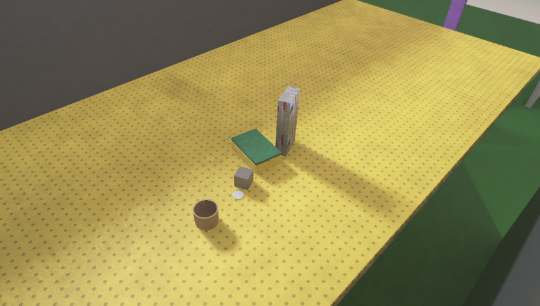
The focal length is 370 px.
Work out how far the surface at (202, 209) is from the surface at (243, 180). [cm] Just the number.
11

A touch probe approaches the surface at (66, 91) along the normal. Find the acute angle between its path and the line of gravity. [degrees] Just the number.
90

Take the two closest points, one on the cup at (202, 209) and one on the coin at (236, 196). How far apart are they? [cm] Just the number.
6

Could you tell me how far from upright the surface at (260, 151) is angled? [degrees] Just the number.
90

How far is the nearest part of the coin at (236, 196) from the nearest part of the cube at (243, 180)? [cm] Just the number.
1

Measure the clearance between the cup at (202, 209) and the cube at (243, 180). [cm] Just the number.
8

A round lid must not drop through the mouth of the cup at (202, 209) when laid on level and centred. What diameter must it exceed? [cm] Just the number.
4

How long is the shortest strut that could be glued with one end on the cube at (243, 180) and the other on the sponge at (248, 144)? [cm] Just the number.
2

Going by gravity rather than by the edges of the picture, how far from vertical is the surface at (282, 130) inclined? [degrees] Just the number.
0

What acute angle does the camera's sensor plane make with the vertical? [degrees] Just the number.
41

